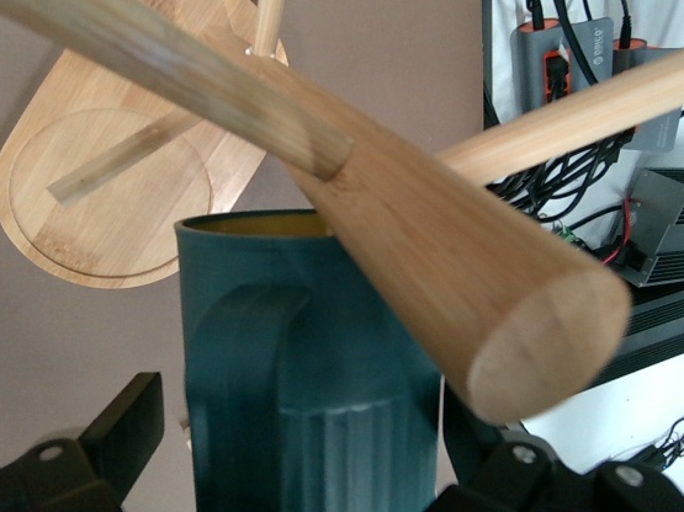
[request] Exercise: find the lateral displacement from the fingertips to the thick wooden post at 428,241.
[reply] The side offset from the fingertips to the thick wooden post at 428,241 works out to 2.4 centimetres right.
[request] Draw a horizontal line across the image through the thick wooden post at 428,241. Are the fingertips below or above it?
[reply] The fingertips appear below the thick wooden post at 428,241 in the image.
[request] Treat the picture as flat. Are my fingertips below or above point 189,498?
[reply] In the picture, the fingertips are above point 189,498.
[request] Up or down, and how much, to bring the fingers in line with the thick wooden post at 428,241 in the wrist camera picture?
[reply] In the gripper frame, the thick wooden post at 428,241's up/down displacement from the approach line is 6.8 centimetres up.
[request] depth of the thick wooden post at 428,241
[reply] From where the picture was taken, the thick wooden post at 428,241 is about 6.7 centimetres away.
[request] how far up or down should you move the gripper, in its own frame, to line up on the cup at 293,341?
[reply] In the end effector frame, the vertical misalignment between the approach axis and the cup at 293,341 is 4.2 centimetres up.
